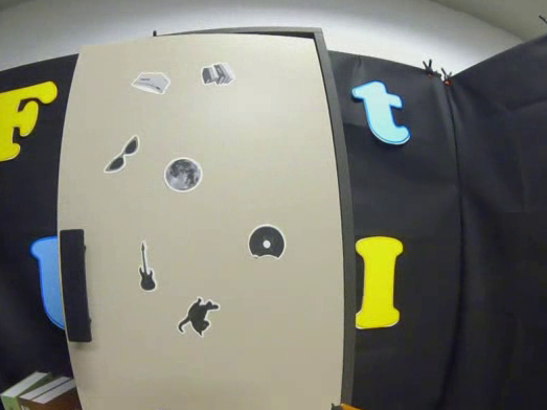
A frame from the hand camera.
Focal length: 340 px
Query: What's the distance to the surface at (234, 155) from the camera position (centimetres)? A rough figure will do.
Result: approximately 42 cm
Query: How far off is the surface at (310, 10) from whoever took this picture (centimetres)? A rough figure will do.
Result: approximately 125 cm
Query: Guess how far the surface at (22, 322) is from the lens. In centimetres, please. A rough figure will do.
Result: approximately 68 cm
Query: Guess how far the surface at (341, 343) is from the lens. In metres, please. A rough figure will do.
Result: approximately 0.40 m
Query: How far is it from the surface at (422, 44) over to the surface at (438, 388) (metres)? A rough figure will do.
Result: approximately 1.70 m
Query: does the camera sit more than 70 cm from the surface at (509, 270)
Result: yep
